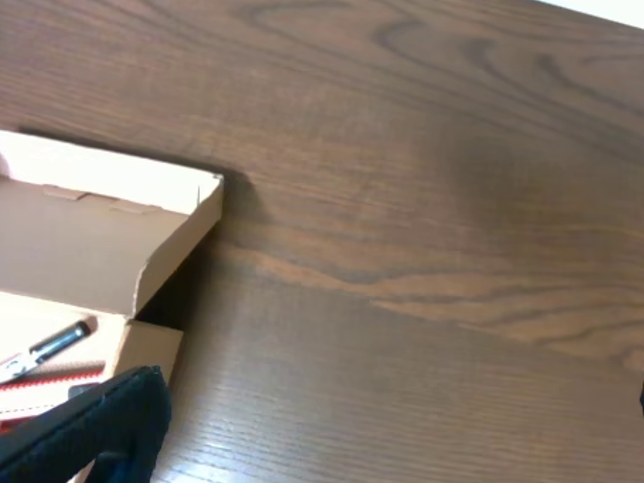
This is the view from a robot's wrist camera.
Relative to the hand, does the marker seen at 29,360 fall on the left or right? Left
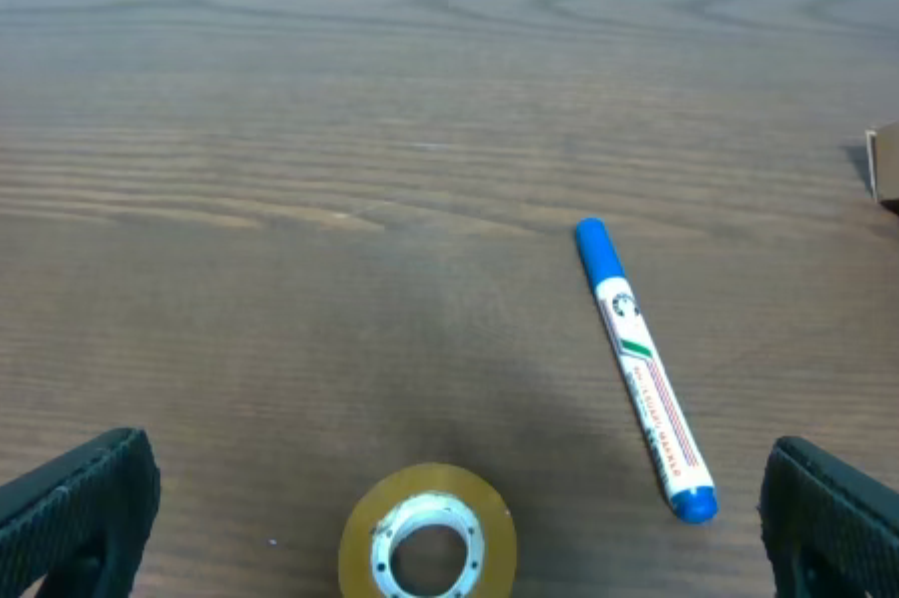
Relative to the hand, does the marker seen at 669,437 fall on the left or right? Right
